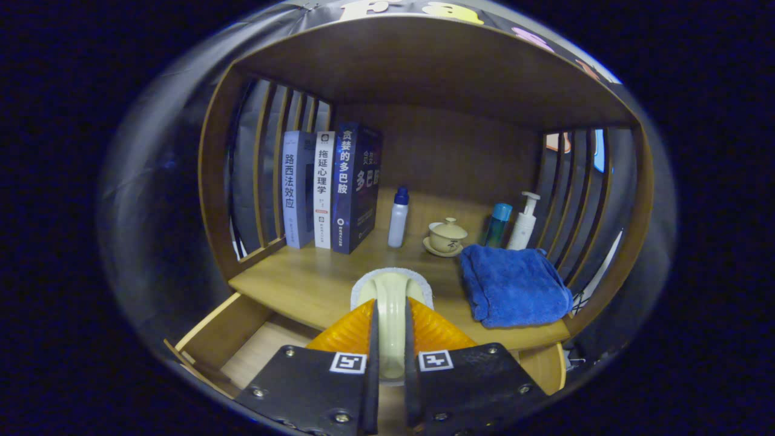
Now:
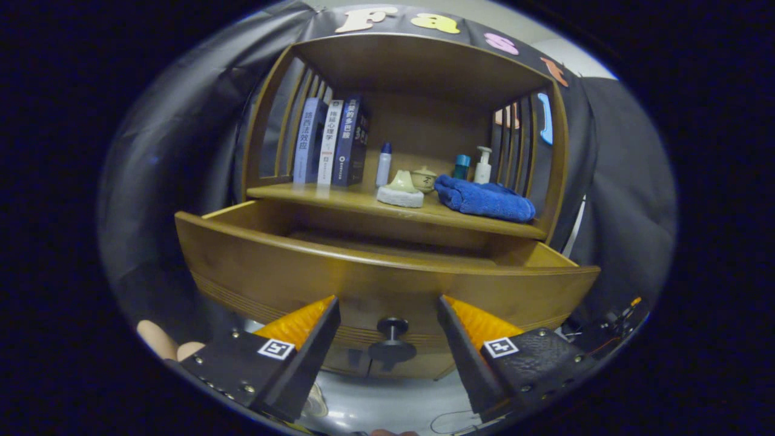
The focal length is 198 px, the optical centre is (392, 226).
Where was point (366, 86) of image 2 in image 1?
[372, 98]
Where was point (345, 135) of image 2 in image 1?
[341, 189]
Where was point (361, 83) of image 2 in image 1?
[365, 96]
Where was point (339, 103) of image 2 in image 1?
[329, 136]
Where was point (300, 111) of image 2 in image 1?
[278, 152]
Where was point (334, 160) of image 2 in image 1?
[331, 223]
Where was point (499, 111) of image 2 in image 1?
[553, 135]
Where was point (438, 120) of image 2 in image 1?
[472, 146]
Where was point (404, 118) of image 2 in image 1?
[427, 144]
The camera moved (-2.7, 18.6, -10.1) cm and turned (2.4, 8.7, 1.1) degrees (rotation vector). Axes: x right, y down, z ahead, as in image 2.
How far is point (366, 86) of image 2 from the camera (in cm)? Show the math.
Match in image 1: (372, 98)
Lens distortion: too large to triangulate
Depth ≈ 47.3 cm
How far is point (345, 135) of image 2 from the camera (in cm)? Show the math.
Match in image 1: (341, 189)
Lens distortion: too large to triangulate
Depth ≈ 41.4 cm
